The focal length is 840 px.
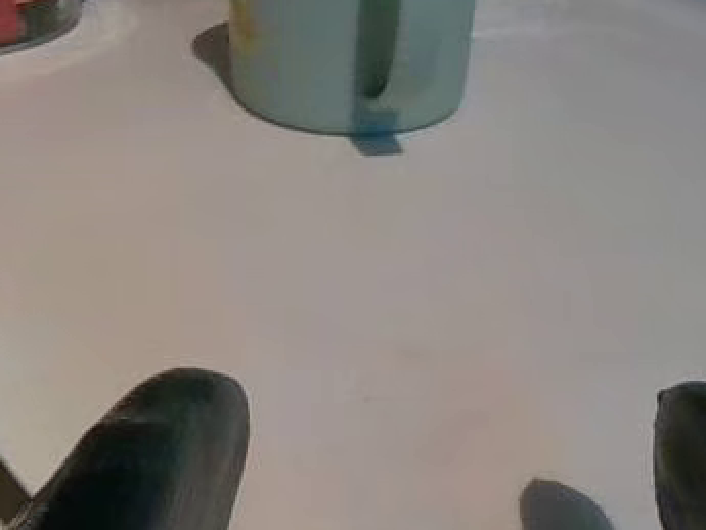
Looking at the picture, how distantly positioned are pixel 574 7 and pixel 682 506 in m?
0.34

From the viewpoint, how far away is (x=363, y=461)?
0.14 meters

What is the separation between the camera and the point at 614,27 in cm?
36.5

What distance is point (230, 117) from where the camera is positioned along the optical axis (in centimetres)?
27.0

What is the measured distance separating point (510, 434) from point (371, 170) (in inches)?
4.35

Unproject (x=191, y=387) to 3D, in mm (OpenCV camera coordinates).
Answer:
(-19, 14, 96)

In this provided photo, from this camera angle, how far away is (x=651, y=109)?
28.9cm

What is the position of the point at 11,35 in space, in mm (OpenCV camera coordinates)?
(-124, -83, 315)

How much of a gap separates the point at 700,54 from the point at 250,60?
19.1 centimetres

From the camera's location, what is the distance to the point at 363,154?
0.818 feet

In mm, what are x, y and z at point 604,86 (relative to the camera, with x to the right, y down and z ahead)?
(93, -65, 307)

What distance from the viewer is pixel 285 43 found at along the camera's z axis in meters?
0.25

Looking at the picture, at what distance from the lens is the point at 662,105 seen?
29.3 cm

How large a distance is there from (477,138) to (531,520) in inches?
6.06

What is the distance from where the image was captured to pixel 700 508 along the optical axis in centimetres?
8.9

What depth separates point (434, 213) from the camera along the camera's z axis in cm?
22.1

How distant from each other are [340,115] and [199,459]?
0.599 ft

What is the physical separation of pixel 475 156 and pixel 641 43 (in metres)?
0.14
